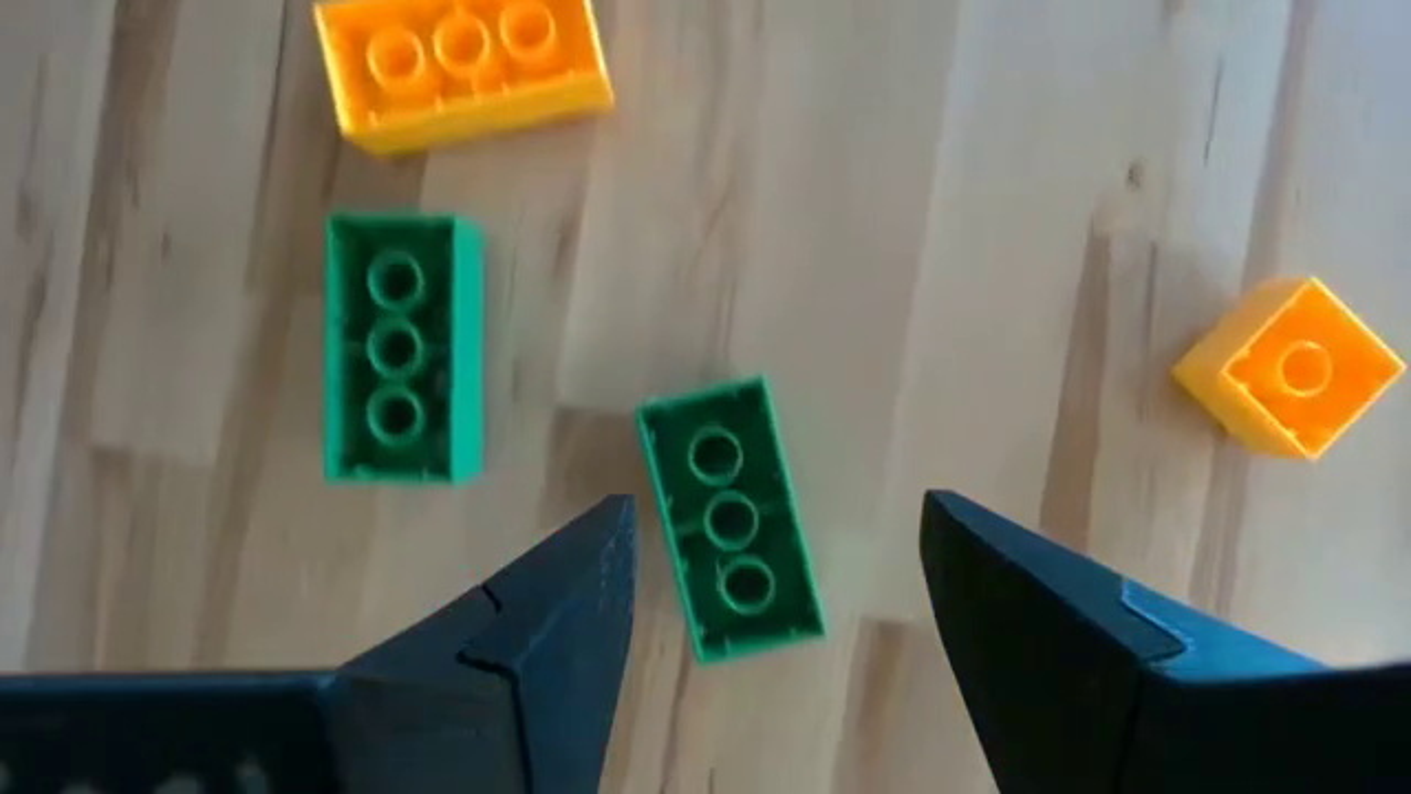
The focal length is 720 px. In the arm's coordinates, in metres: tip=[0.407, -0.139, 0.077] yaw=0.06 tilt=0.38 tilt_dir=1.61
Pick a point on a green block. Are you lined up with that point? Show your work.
Green block: at (713, 444)
Where the gripper would land: (760, 482)
Gap right in the picture ≈ -0.011 m
Gap up in the picture ≈ 0.009 m
Picture right, in the arm's axes = (cos(yaw), sin(yaw)) = (cos(0.06), sin(0.06)) = (0.998, 0.060)
Picture up, in the arm's axes = (-sin(yaw), cos(yaw)) = (-0.060, 0.998)
Move = gap right × picture right + gap up × picture up = -0.011 × (0.998, 0.060) + 0.009 × (-0.060, 0.998) = (-0.012, 0.008) m
Goal = tip + move = (0.407, -0.139) + (-0.012, 0.008) = (0.395, -0.131) m
Length of the move = √((-0.012)² + 0.008²) = 0.014 m
Lined up (within 0.02 m)? 0.014 < 0.02, so yes
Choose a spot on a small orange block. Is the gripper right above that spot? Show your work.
Small orange block: at (1290, 367)
Where the gripper would land: (760, 482)
Gap right in the picture ≈ 0.127 m
Gap up in the picture ≈ 0.027 m
Picture right, in the arm's axes = (cos(yaw), sin(yaw)) = (cos(0.06), sin(0.06)) = (0.998, 0.060)
Picture up, in the arm's axes = (-sin(yaw), cos(yaw)) = (-0.060, 0.998)
Move = gap right × picture right + gap up × picture up = 0.127 × (0.998, 0.060) + 0.027 × (-0.060, 0.998) = (0.125, 0.035) m
Goal = tip + move = (0.407, -0.139) + (0.125, 0.035) = (0.532, -0.104) m
Length of the move = √(0.125² + 0.035²) = 0.130 m
Lined up (within 0.02 m)? 0.130 ≥ 0.02, so no
